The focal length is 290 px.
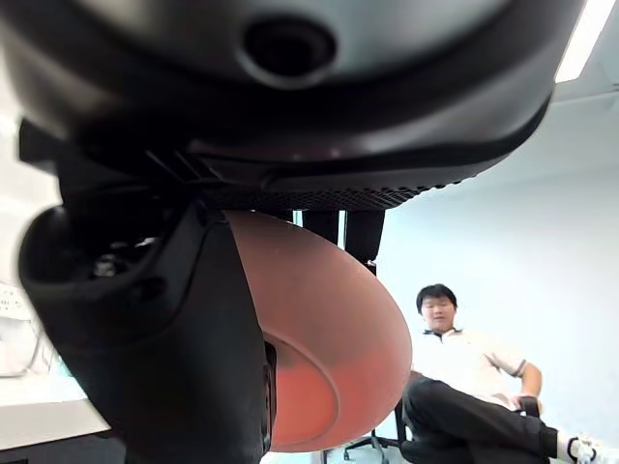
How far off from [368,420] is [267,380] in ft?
0.176

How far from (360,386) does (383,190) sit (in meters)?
0.074

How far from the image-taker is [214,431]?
0.066 metres

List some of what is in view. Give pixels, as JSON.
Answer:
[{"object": "pink plate", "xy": [319, 348]}, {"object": "seated person", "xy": [463, 387]}]

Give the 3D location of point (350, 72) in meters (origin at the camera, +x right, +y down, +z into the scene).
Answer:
(0.006, -0.026, 0.044)

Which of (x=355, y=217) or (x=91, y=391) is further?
(x=355, y=217)

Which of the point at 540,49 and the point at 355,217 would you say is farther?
the point at 355,217

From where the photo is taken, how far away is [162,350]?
5.2 cm

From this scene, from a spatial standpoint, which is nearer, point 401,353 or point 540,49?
point 540,49

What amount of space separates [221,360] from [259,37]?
5.9cm

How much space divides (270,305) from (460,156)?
65 millimetres

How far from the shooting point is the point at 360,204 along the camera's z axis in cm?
9.1

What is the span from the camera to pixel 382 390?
11.1cm

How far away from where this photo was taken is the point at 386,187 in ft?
0.217

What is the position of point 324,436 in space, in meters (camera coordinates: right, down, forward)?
(0.006, 0.081, 0.122)

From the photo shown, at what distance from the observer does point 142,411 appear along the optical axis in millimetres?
57

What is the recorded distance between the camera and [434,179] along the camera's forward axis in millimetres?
62

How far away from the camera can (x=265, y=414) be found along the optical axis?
0.285 feet
